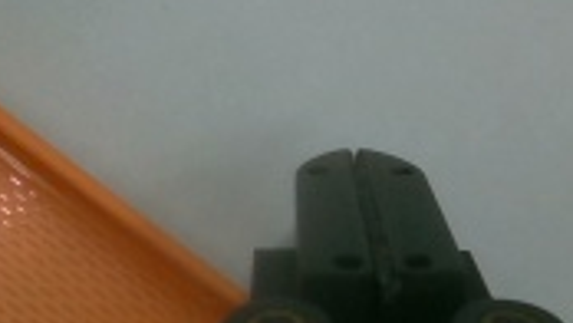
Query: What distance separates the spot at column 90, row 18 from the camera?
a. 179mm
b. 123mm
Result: b.
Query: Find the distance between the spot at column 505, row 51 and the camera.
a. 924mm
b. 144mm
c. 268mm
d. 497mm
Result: b.
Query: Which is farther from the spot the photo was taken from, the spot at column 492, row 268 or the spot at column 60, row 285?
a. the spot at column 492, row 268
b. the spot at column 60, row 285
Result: a.
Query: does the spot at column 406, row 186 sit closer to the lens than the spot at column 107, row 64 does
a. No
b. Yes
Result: b.
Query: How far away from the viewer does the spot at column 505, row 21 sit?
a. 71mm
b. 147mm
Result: b.
